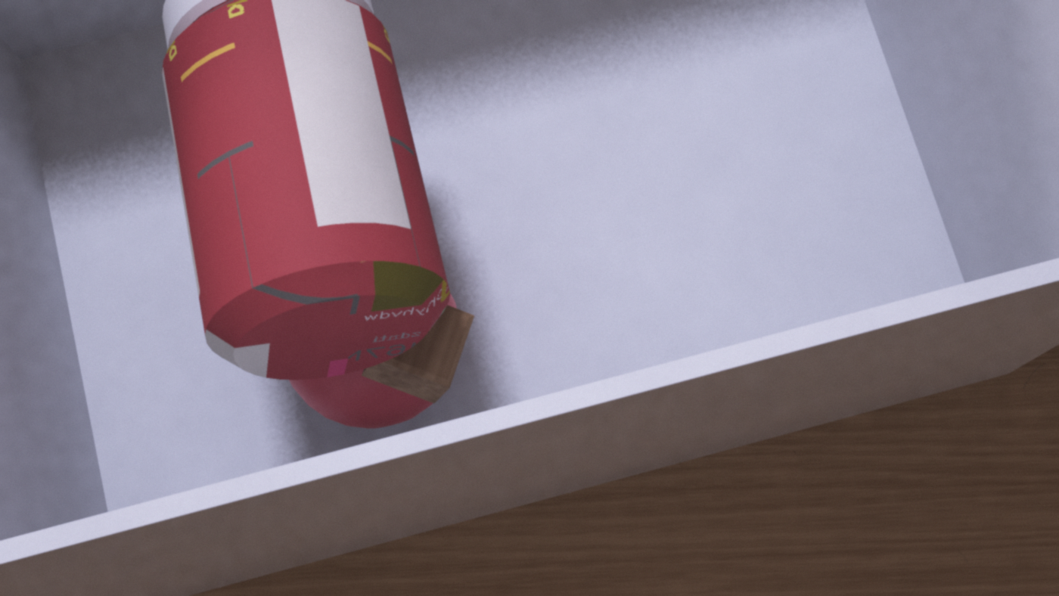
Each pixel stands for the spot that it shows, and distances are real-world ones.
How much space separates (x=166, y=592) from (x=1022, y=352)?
264mm

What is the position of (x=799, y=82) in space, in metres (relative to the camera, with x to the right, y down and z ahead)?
(0.093, -0.074, 0.480)

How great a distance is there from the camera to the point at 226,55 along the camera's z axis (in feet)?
1.141

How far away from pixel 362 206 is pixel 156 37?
19.3 cm

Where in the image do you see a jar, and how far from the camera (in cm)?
(299,185), 33.1 cm

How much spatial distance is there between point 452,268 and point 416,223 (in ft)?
0.404

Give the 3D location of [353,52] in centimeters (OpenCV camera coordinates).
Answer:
(-4.5, -6.3, 35.5)

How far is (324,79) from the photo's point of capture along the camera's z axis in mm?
345

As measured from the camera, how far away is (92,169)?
0.477m

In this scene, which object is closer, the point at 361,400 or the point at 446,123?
the point at 361,400

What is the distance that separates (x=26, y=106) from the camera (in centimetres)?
47.9

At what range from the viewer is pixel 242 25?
34.9 cm

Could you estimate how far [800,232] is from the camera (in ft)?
1.534

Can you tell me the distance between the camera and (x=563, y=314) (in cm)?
46.2

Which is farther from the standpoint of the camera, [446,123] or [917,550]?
[446,123]

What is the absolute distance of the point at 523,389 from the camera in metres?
0.456

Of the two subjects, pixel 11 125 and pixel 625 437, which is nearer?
pixel 625 437

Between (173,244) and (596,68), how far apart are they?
0.157m
